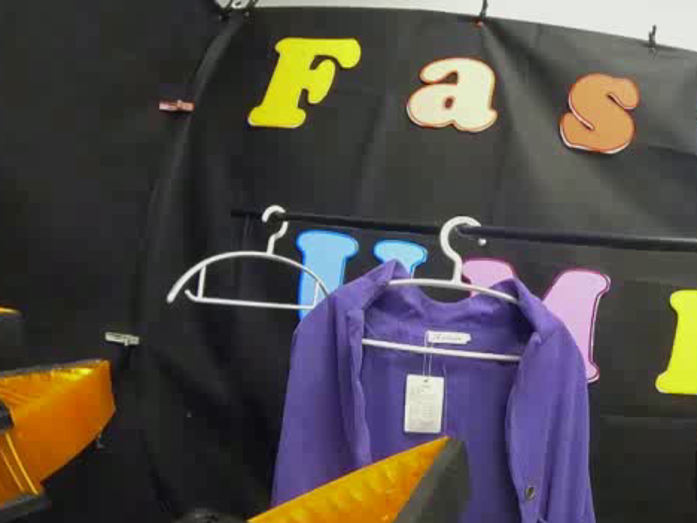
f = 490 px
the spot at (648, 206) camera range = 0.958 m
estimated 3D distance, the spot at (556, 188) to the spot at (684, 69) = 0.567 m
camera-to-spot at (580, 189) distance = 1.011 m
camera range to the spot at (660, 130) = 0.959 m
